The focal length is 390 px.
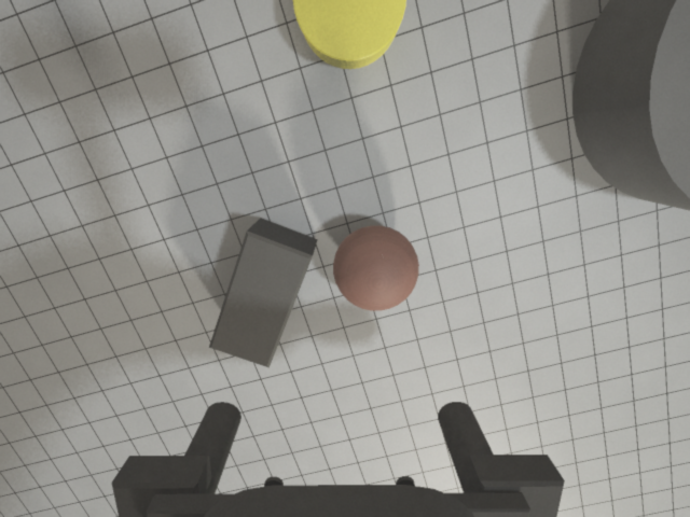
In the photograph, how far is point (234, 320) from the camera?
179 millimetres

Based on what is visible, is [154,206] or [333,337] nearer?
[154,206]

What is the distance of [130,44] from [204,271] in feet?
0.36

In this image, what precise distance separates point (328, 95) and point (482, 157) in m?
0.08

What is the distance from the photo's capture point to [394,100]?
0.582 feet

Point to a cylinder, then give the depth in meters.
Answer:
[349, 29], 0.149 meters

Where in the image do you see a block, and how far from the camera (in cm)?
(262, 291), 17.5 cm

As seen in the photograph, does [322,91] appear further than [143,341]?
No

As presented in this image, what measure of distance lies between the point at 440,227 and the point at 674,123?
9.5 cm

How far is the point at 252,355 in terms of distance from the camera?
0.18 metres

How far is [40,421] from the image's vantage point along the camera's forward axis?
9.28 inches

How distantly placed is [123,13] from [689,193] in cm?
23.7

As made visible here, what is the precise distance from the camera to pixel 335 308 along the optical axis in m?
0.21

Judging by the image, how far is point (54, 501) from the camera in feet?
0.84

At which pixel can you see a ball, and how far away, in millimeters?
(375, 267), 161 millimeters

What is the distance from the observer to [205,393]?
0.23 m

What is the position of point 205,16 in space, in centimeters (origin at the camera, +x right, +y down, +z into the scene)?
(-6.0, -10.5, 16.8)

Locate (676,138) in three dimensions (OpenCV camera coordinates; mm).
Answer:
(116, -42, 135)

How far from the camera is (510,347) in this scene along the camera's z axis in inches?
8.49

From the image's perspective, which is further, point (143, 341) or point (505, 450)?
point (505, 450)
